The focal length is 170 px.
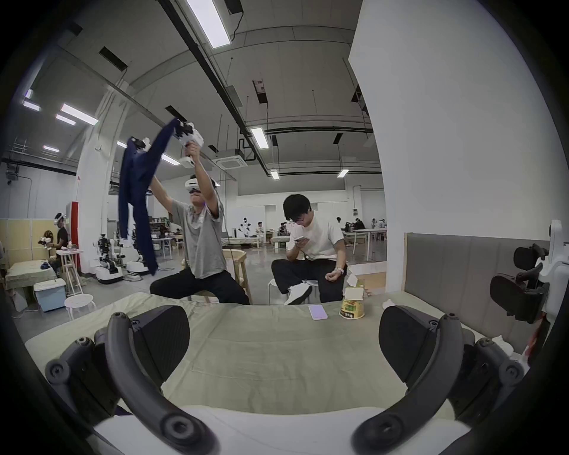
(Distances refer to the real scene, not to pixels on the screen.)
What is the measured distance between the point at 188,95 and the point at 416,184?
6.350 m

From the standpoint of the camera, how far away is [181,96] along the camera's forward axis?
3663mm

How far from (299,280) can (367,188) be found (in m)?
9.198

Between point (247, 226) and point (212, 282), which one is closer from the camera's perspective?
point (212, 282)

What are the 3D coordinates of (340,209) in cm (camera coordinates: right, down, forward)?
(298.0, -101.5, 879.0)

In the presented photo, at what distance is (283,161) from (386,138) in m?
9.034

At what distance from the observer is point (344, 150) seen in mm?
8732

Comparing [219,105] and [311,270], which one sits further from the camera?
[219,105]

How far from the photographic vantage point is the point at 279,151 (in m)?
8.907

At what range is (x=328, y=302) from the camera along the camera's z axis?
0.916m

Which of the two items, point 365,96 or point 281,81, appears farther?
point 281,81

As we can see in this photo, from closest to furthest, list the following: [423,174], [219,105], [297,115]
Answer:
1. [423,174]
2. [219,105]
3. [297,115]

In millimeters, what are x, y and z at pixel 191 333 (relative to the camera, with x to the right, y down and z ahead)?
(-413, 467, 579)

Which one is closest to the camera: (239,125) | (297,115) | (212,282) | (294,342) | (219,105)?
(294,342)

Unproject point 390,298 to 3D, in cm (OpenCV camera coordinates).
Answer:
(63.4, 42.6, 83.0)

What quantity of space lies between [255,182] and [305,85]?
5.795m

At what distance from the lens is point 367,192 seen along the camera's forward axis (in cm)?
879.2

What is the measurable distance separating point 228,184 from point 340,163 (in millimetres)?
6578

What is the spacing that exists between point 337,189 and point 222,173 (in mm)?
6626

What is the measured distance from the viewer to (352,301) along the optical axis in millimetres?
720

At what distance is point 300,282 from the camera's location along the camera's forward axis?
49.41 inches

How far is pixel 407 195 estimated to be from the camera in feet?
3.361

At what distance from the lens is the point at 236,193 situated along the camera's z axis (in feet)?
29.618
